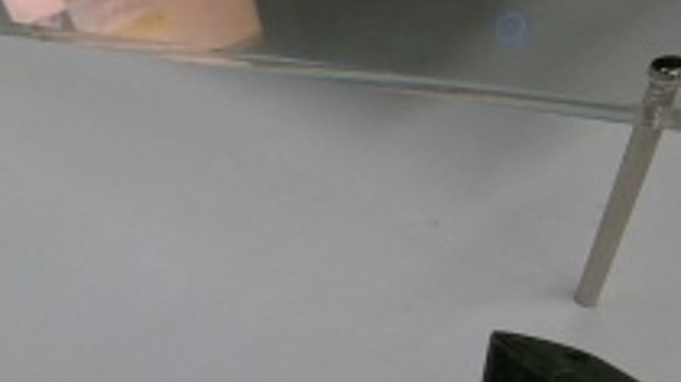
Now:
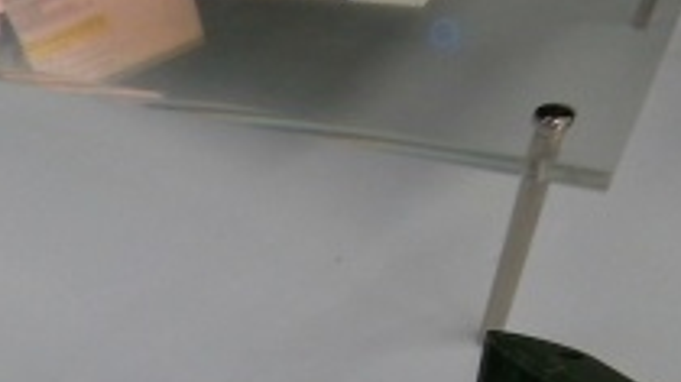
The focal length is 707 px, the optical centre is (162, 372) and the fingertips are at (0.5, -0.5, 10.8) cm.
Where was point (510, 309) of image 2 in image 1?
[611, 268]
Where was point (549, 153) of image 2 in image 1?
[664, 102]
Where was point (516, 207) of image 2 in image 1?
[625, 159]
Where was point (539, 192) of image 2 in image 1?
[652, 142]
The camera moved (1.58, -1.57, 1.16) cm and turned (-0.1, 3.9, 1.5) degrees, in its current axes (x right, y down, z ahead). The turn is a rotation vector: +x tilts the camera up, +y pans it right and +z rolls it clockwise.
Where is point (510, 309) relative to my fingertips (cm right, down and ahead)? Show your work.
In image 1: (611, 268)
Lens distortion: small
Without the rotation = (611, 268) rotated by (0.1, -3.9, -1.5) degrees = (544, 260)
Disparity in y = 260 - 309 = -49 px
Pixels from centre = 260 - 372 = -112 px
Depth = (focal length * move down - pixels from centre * move ahead) / disparity = (707 * (-1.57) - (-112) * 1.16) / (-49) = (-1109.99 - (-129.92)) / (-49) = -980.07 / (-49) = 20.0 cm
Right of the camera = (x - centre x) * depth / focal length = (510 - 162) * 20.0 / 707 = 9.8 cm
Down from the camera = (y - centre y) * depth / focal length = (309 - 372) * 20.0 / 707 = -1.8 cm
From the fingertips = (right, down, depth) - fingertips = (9.8, -1.8, 20.0) - (0.5, -0.5, 10.8) = (9.3, -1.3, 9.2) cm
Is that point where the fingertips would close? no
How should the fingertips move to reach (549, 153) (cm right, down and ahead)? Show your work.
In image 1: (664, 102)
Lens distortion: small
Without the rotation = (664, 102) rotated by (0.1, -3.9, -1.5) degrees = (588, 101)
Disparity in y = 101 - 153 = -52 px
Pixels from centre = 101 - 372 = -271 px
Depth = (focal length * move down - pixels from centre * move ahead) / disparity = (707 * (-1.57) - (-271) * 1.16) / (-52) = (-1109.99 - (-314.36)) / (-52) = -795.63 / (-52) = 15.3 cm
Right of the camera = (x - centre x) * depth / focal length = (549 - 162) * 15.3 / 707 = 8.4 cm
Down from the camera = (y - centre y) * depth / focal length = (153 - 372) * 15.3 / 707 = -4.7 cm
From the fingertips = (right, down, depth) - fingertips = (8.4, -4.7, 15.3) - (0.5, -0.5, 10.8) = (7.9, -4.2, 4.5) cm
Is that point where the fingertips would close? no
